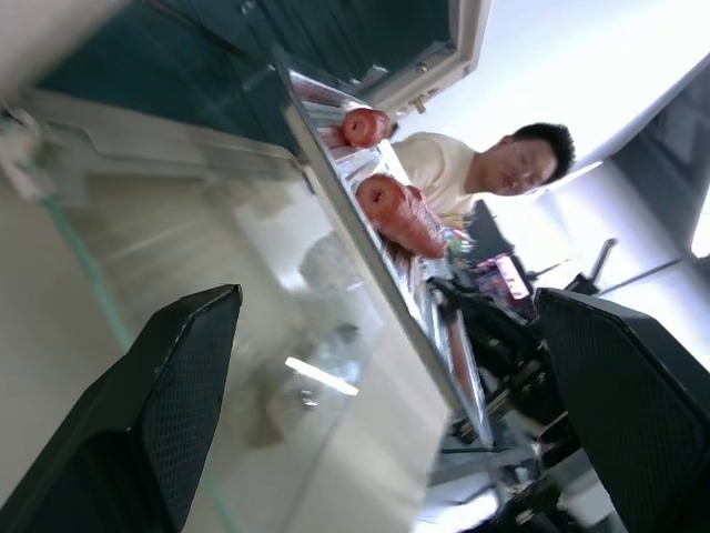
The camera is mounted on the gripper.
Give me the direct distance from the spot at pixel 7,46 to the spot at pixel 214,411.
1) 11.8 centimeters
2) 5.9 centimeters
1
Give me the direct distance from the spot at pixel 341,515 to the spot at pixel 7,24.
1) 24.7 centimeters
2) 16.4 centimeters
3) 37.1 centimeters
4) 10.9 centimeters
1
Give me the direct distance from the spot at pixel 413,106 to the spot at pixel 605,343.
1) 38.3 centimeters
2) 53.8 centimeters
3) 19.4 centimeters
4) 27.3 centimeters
1
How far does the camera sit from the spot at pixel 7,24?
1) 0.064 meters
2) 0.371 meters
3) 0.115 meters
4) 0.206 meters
3
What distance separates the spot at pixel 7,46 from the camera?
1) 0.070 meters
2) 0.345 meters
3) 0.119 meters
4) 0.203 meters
3
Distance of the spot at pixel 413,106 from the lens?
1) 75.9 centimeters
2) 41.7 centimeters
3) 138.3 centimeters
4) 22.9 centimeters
2
